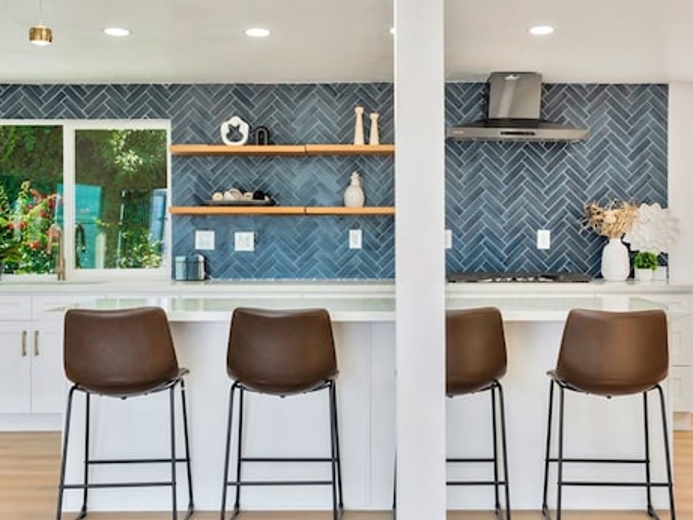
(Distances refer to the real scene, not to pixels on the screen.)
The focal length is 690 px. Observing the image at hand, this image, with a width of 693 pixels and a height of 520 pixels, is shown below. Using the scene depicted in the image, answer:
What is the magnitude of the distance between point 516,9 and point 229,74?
2.28 metres

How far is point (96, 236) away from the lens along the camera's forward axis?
209 inches

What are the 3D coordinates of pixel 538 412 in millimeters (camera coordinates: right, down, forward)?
(860, 681, 3060)

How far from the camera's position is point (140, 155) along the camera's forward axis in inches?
208

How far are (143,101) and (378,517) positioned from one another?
3556mm

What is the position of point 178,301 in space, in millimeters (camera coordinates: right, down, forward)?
(-800, 196, 3374)

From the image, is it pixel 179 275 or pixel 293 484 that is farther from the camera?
pixel 179 275

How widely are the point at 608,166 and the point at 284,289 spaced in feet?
8.27

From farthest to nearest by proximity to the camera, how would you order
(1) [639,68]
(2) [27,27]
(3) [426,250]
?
(1) [639,68] → (2) [27,27] → (3) [426,250]

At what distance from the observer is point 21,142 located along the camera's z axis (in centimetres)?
527

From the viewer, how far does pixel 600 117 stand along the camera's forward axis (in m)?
4.98

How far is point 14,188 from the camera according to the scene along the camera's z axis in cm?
528

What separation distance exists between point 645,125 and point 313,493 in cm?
359

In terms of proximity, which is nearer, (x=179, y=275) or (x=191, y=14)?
(x=191, y=14)

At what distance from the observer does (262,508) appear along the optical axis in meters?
3.12

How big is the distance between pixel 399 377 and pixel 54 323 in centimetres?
321

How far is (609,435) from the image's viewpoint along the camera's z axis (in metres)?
3.04

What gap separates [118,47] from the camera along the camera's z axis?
13.5ft

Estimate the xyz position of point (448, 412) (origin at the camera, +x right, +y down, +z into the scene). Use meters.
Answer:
(0.46, 0.68, 3.09)

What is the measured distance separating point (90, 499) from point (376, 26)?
8.77 feet

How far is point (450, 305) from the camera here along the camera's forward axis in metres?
4.20

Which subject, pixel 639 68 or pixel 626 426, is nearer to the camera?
pixel 626 426

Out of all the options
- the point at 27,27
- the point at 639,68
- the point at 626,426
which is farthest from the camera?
the point at 639,68
